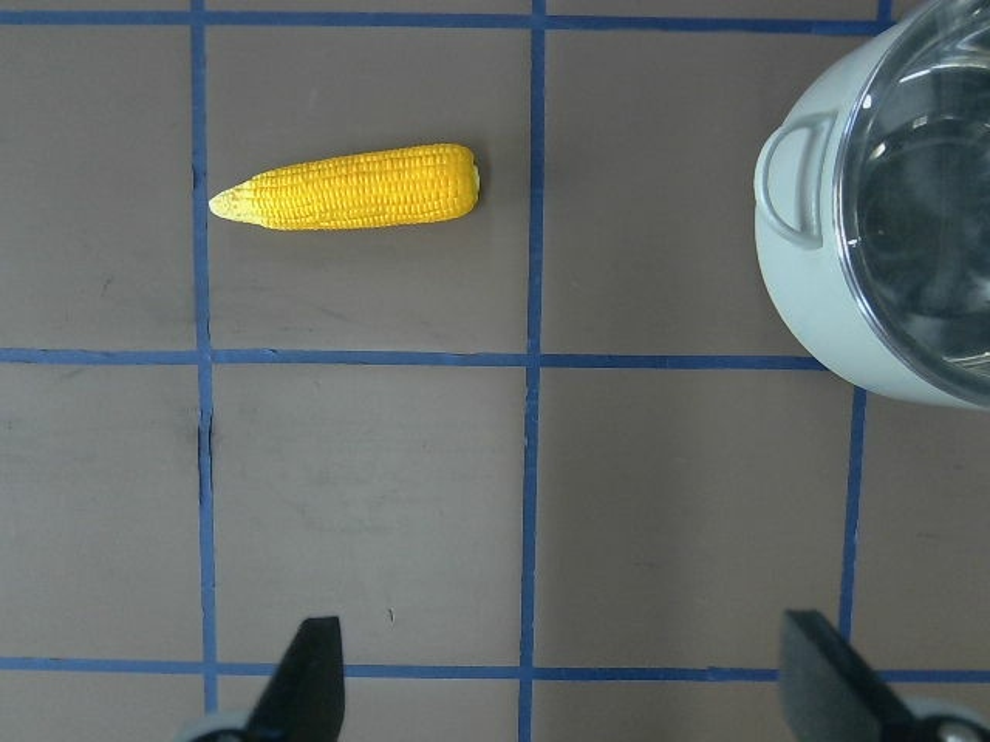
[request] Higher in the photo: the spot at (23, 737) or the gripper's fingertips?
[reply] In the photo, the gripper's fingertips appear higher than the spot at (23, 737).
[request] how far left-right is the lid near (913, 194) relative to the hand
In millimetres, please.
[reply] My estimate is 258 millimetres right.
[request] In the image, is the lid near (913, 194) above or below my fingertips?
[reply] The lid near (913, 194) appears above the fingertips in the image.
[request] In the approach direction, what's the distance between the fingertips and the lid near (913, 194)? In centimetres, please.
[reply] 32.1 centimetres.
